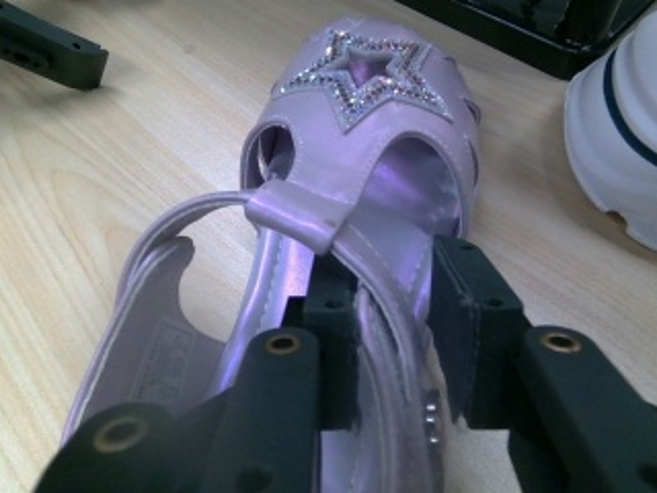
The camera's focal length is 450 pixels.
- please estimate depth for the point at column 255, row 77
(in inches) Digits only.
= 7.7
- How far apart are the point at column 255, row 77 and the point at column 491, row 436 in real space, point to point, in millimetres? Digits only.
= 165
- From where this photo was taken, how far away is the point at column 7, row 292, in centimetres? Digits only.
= 15.9
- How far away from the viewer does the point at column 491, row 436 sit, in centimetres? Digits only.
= 11.4
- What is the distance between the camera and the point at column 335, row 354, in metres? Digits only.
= 0.070
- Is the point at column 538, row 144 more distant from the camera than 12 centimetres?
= Yes.
